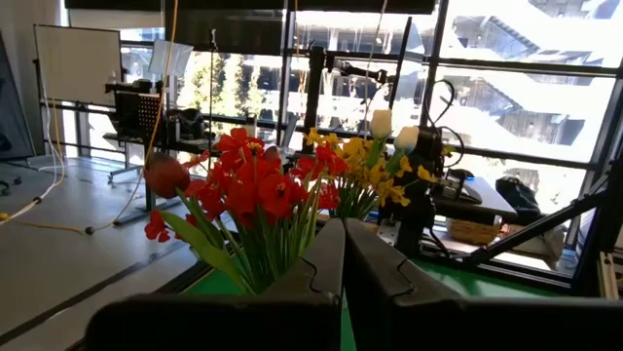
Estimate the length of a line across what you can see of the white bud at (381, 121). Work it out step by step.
True size ≈ 4.0 cm
Opposite edges: (381, 110), (381, 137)
Size in the image = 137 - 110 = 27 px
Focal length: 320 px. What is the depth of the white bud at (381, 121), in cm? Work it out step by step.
Distance from the camera = focal length · true size / size in the image = 320 · 4.0 / 27 = 47.4 cm
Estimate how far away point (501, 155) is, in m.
3.29
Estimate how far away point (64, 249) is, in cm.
240.4
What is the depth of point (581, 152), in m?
3.11
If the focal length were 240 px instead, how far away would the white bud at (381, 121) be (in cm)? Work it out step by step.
Distance from the camera = focal length · true size / size in the image = 240 · 4.0 / 27 = 35.6 cm
